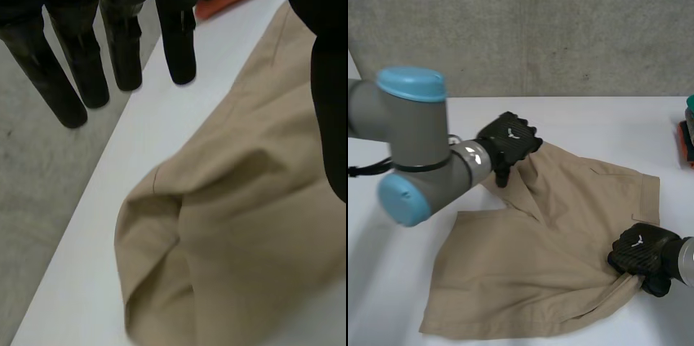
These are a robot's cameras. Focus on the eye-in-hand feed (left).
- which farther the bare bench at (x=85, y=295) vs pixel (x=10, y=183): pixel (x=10, y=183)
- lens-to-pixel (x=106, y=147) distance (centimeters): 68.3
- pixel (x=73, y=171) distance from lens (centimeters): 64.2
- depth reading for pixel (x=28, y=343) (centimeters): 47.8
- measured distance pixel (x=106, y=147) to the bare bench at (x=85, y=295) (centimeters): 32.7
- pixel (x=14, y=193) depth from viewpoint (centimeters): 56.4
